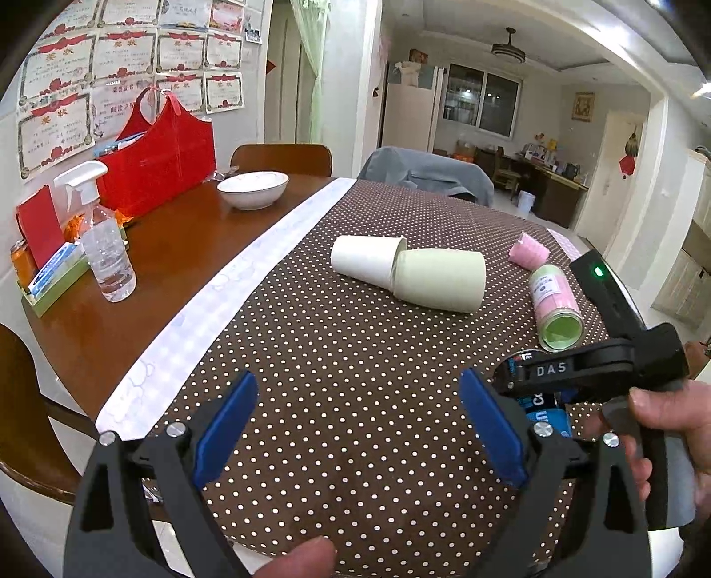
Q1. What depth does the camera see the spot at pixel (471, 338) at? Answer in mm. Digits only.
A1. 303

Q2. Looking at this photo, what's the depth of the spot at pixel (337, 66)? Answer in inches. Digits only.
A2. 65.5

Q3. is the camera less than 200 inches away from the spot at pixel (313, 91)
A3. Yes.

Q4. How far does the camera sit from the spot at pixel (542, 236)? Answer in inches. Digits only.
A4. 24.2

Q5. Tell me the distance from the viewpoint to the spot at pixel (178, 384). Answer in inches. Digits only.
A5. 8.6

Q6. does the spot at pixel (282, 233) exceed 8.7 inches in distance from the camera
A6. Yes.

